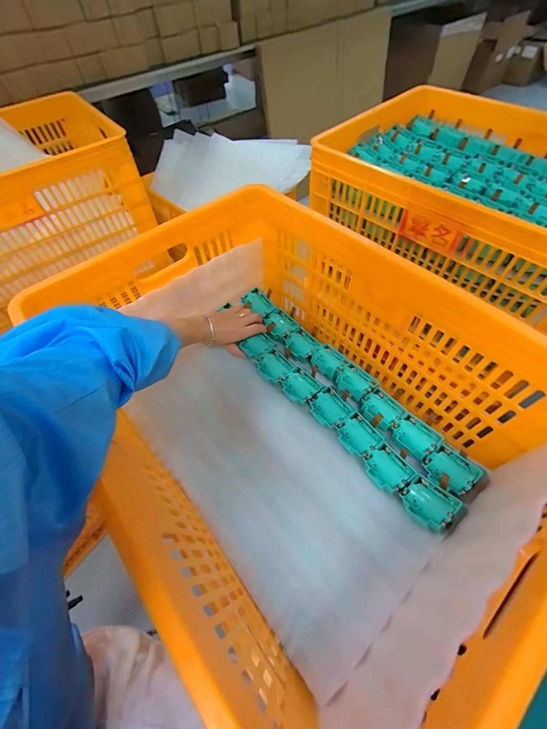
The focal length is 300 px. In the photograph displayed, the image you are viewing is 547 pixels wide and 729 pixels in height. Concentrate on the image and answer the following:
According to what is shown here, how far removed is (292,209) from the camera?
53.2cm

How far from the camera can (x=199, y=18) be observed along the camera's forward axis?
1.148 metres

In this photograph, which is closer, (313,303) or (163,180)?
(313,303)

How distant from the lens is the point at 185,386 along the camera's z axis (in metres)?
0.595

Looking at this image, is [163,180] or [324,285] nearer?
[324,285]

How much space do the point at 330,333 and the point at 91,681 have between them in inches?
26.10

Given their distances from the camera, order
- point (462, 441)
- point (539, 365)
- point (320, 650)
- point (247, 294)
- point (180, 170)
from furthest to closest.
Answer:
1. point (180, 170)
2. point (247, 294)
3. point (462, 441)
4. point (320, 650)
5. point (539, 365)

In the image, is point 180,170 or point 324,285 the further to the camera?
point 180,170

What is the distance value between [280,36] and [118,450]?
1.902 meters

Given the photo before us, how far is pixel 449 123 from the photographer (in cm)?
79.4

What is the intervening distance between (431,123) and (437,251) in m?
0.455

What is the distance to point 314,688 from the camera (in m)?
0.374

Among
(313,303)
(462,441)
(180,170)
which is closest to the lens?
(462,441)

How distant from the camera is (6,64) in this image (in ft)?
3.077

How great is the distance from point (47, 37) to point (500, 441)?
1.637 meters

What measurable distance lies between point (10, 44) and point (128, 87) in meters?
0.363

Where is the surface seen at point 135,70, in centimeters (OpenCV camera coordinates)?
(-51.2, -109.3, 112.3)

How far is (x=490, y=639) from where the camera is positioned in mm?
238

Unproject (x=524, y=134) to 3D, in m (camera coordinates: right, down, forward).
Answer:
(0.600, -0.551, 0.723)

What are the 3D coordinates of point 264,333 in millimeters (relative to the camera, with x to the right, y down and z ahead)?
(-20, -73, 703)

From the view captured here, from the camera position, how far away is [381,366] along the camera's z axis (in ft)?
1.943

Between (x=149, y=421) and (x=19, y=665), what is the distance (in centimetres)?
40.7

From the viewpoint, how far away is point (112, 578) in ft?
3.025
